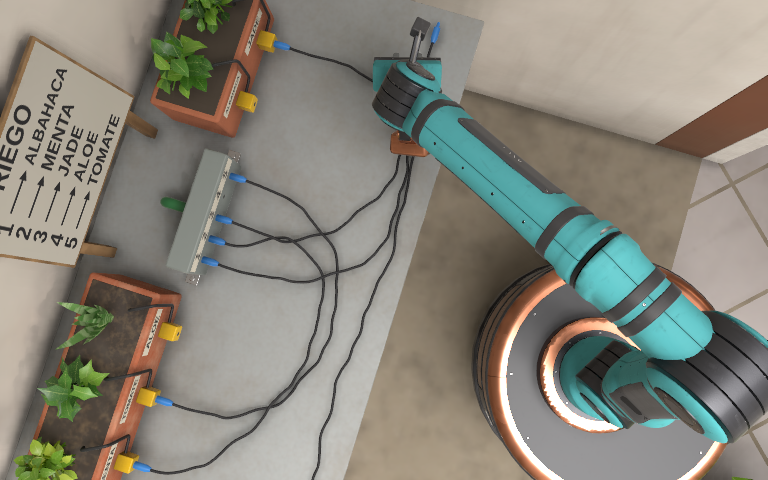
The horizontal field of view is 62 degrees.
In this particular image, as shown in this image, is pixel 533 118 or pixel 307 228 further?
pixel 533 118

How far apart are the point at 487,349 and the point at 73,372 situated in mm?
942

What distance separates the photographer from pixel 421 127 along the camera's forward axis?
2.895 feet

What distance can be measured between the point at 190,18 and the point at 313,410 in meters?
0.737

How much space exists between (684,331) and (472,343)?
126.5 centimetres

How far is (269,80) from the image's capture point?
48.71 inches

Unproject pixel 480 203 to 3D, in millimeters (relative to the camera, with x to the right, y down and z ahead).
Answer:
(299, -113, 1985)

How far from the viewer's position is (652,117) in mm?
1775

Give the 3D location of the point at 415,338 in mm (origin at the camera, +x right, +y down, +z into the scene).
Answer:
(96, 300, 1956)

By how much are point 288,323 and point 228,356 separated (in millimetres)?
127

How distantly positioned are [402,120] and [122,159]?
61.3 cm

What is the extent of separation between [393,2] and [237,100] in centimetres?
35.9

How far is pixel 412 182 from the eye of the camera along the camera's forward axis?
121.0 centimetres

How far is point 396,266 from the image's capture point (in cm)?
119.7

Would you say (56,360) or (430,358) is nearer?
(56,360)

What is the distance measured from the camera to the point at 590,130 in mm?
1993

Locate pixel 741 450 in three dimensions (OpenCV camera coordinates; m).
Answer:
(1.055, 0.621, 1.893)

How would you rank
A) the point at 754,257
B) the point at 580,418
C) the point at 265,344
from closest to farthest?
1. the point at 265,344
2. the point at 580,418
3. the point at 754,257

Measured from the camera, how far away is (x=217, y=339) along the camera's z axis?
3.927ft

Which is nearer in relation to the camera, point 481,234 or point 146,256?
point 146,256

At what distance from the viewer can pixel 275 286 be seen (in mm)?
1202

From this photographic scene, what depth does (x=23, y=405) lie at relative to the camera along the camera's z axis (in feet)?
3.888

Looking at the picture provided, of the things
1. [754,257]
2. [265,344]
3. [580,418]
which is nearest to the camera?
[265,344]
